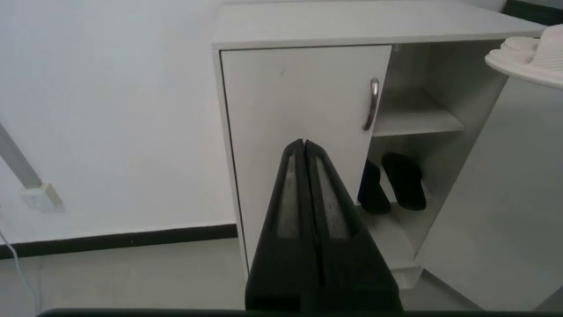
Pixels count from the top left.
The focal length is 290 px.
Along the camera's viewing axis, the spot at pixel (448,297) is eighty-five centimetres out.
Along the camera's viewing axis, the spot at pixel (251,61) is thirty-six centimetres out.
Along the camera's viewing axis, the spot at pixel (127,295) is eighty-four centimetres out.
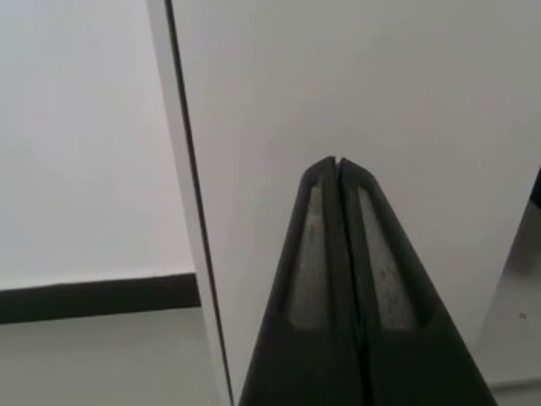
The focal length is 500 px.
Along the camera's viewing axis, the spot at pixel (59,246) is sixty-six centimetres out.
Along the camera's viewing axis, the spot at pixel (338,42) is twenty-four centimetres out.
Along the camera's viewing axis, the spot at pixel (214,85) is twenty-five centimetres out.
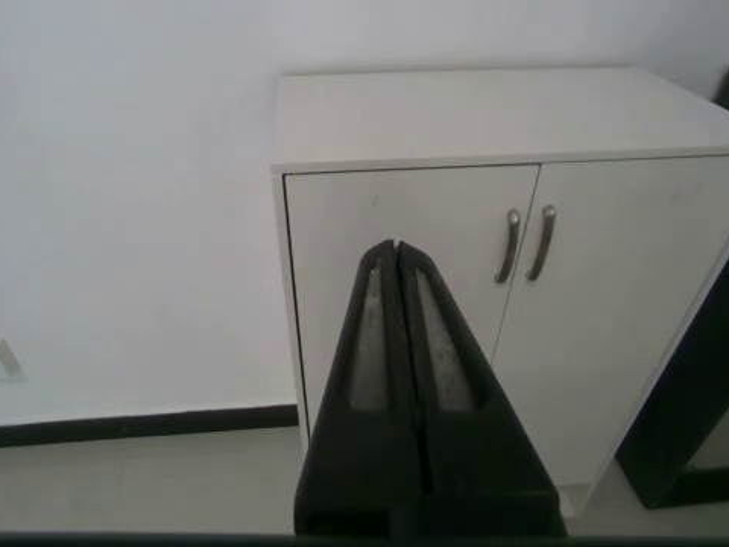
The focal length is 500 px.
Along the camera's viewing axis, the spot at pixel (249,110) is sixty-five centimetres out.
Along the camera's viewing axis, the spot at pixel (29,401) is ninety-two centimetres out.
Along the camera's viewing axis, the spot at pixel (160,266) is seventy-seven centimetres out.
